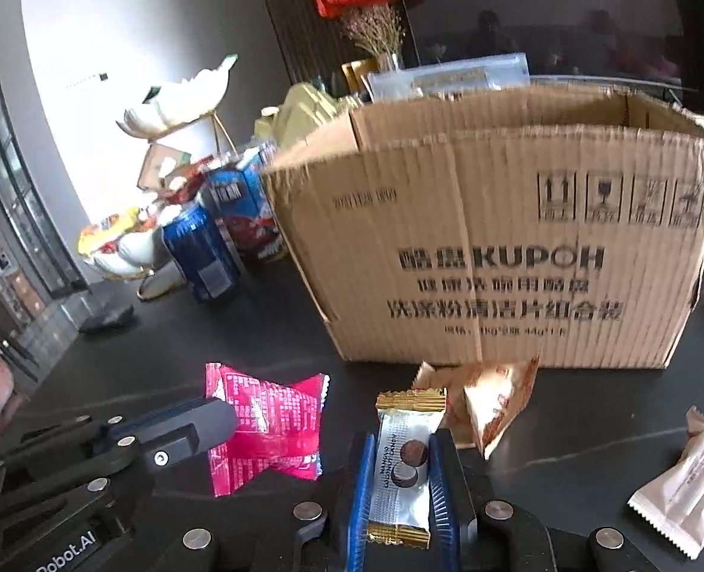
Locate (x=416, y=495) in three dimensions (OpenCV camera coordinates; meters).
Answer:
(0.020, 0.067, 0.104)

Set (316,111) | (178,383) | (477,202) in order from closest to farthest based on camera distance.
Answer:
(477,202) < (178,383) < (316,111)

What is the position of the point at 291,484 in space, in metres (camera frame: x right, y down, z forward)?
(-0.040, 0.118, 0.198)

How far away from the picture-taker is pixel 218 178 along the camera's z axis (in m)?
0.394

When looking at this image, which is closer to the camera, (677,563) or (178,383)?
(677,563)

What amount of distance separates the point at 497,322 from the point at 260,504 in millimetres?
180

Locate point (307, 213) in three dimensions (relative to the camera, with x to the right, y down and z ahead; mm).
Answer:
(-24, -38, 190)

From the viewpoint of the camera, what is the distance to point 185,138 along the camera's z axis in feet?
7.901

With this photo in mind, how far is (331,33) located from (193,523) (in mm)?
1855

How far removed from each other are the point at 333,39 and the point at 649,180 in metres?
1.782

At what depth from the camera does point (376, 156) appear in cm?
15.7

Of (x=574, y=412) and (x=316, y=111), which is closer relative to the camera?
(x=574, y=412)

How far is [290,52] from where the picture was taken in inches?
62.85

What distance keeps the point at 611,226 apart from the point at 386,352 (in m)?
0.162

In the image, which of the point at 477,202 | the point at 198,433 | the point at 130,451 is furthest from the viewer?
the point at 477,202

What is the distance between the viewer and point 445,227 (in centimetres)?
16.9

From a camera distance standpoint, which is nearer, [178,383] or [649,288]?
[649,288]

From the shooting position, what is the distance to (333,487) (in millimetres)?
83

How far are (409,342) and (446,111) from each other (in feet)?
0.597

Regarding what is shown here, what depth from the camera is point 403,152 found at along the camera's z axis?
0.497 ft

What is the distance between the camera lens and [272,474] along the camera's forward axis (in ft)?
0.684

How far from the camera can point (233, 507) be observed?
19.5 cm

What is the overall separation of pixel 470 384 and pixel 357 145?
8.89 inches
